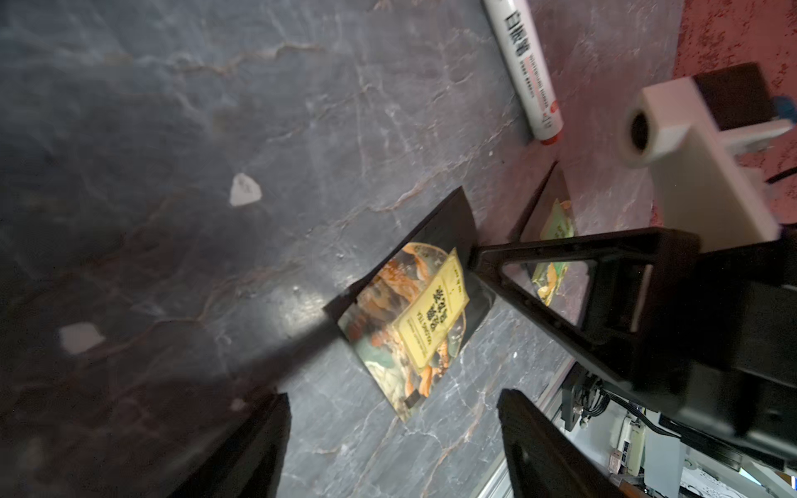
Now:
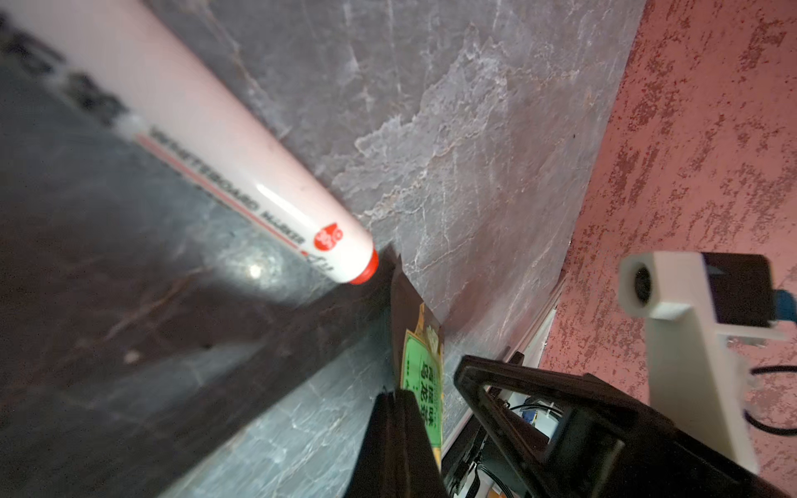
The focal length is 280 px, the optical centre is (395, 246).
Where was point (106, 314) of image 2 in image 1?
[490, 132]
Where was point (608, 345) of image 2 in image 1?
hidden
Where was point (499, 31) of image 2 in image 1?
[593, 27]
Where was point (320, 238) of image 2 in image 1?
[552, 106]
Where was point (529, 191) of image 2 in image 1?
[615, 137]
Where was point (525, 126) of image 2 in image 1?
[609, 85]
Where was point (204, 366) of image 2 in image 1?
[501, 171]
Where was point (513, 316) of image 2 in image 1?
hidden
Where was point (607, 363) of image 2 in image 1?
hidden
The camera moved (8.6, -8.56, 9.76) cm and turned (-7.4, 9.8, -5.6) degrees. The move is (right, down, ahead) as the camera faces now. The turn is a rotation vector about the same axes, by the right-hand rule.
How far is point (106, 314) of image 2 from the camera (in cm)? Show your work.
Same point in image 1: (490, 132)
Lens distortion: small
Without the rotation = (490, 132) rotated by (7.4, -9.8, 5.6) degrees = (455, 102)
Parallax in x = 455 − 106 = 349 px
Pixels from centre = 455 − 395 = 60 px
Depth = (focal length × move right − pixels from centre × move ahead) / parallax = (280 × 8.6 − 60 × 9.76) / 349 = (2408 − 585.6) / 349 = 1822.4 / 349 = 5.2 cm
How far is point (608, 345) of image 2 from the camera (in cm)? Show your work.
Same point in image 1: hidden, so can't triangulate
Depth ≈ 50.4 cm
